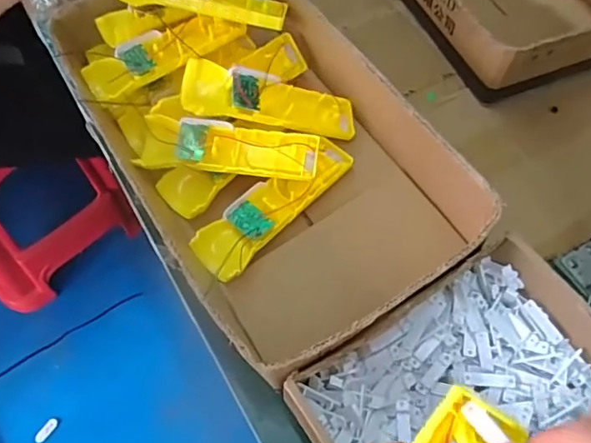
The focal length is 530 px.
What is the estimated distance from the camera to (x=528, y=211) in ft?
1.673

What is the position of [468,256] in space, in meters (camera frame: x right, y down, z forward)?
(0.126, 0.025, 0.393)

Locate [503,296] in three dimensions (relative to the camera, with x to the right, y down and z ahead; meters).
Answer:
(0.166, 0.060, 0.433)

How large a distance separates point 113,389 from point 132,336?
0.381 ft

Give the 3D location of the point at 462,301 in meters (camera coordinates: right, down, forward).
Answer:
(0.131, 0.063, 0.426)

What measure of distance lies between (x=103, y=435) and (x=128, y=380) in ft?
0.389

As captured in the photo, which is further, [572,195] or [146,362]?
[146,362]

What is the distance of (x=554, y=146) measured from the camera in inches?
21.13

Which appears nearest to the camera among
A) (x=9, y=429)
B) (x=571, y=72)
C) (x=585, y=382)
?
(x=585, y=382)

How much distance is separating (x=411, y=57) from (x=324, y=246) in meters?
0.246

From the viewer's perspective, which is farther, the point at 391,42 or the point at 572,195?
the point at 391,42

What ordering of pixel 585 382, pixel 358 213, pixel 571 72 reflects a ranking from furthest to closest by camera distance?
1. pixel 571 72
2. pixel 358 213
3. pixel 585 382

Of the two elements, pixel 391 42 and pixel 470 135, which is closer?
pixel 470 135

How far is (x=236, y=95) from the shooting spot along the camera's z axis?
0.457 meters

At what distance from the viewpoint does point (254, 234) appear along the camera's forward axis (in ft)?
1.487

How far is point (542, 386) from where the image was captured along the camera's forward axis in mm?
404

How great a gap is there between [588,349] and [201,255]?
30.9cm

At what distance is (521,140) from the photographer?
0.542 meters

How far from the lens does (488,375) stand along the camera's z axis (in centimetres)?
42.5

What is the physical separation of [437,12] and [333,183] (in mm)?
227

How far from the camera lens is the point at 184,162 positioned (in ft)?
1.527

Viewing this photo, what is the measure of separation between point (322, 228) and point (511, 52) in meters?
0.242

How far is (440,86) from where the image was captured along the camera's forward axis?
22.26 inches
